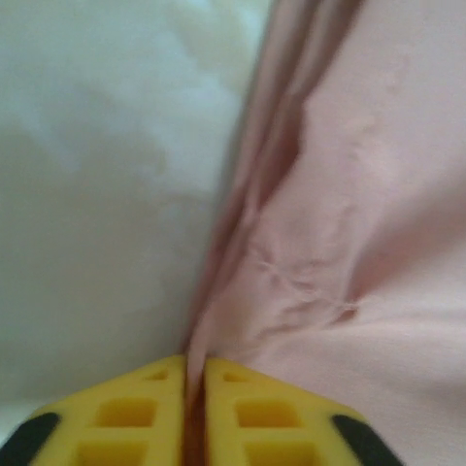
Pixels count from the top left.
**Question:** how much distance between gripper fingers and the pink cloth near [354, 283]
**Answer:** About 5.5 centimeters straight-line.

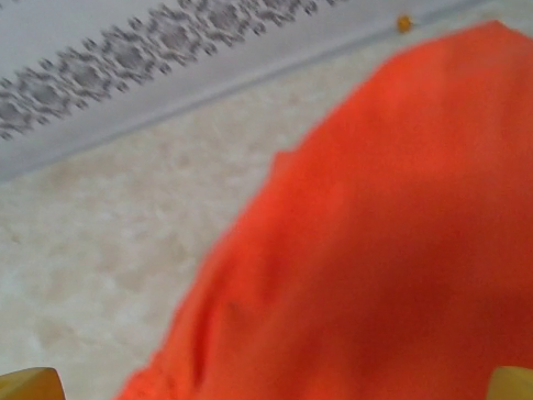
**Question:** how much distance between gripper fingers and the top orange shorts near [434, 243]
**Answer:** About 11.5 centimeters straight-line.

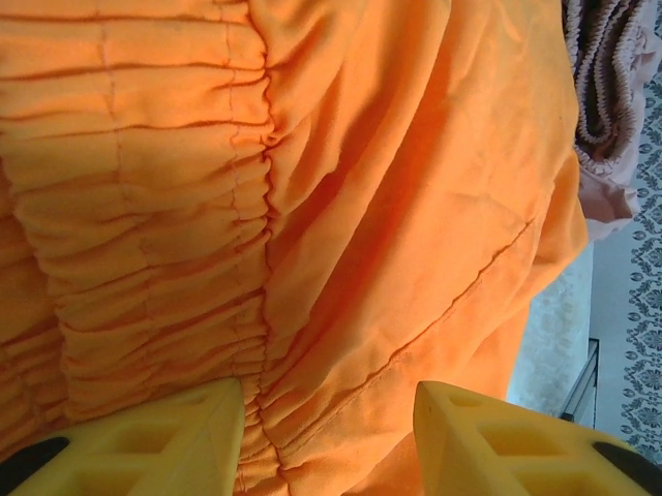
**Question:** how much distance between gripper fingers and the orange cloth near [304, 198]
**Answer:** About 4.6 centimeters straight-line.

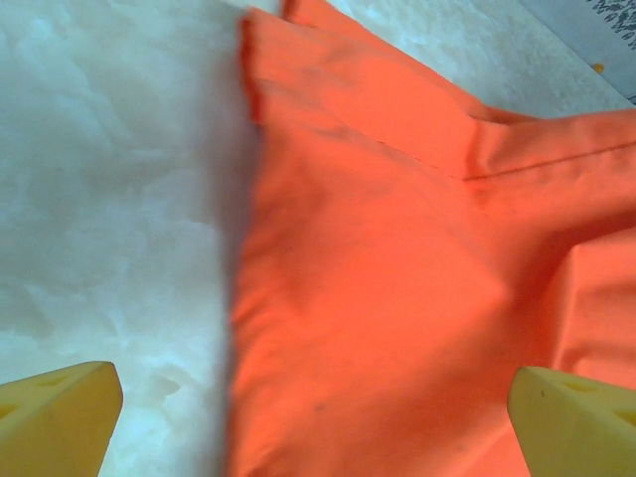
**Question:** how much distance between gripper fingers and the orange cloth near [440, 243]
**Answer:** About 17.7 centimeters straight-line.

